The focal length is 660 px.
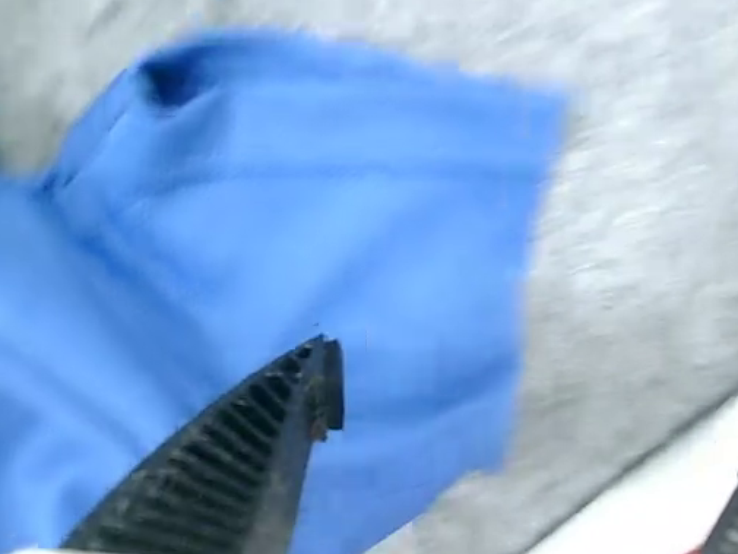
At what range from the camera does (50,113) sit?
0.15m

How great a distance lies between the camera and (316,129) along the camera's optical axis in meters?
0.15

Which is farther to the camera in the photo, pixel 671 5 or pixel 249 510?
pixel 671 5

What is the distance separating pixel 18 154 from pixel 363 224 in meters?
0.08

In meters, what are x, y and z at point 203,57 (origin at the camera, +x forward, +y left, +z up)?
(0.147, 0.036, 0.048)

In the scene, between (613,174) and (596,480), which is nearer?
(613,174)

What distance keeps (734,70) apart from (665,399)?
0.292 feet

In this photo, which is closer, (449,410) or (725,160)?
(725,160)

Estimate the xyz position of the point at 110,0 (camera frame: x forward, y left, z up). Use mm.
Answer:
(143, 55, 59)

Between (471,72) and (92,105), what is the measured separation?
0.09m

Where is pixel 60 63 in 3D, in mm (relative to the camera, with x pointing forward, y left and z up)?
(149, 68, 47)

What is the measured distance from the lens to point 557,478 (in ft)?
0.65

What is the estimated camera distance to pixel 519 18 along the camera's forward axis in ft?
0.47

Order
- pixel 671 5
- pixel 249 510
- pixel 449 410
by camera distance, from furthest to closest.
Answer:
pixel 449 410
pixel 671 5
pixel 249 510

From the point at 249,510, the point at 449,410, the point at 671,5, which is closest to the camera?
the point at 249,510

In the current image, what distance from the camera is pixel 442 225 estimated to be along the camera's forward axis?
0.16 metres

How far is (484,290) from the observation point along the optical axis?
6.75 inches

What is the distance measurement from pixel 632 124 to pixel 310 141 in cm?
7.5

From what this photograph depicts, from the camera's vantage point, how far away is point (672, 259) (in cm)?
16.7

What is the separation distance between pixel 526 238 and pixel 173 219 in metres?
0.09

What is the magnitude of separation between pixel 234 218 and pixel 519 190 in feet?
0.23

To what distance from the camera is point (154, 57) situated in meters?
0.15

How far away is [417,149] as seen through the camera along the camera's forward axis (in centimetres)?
15.6
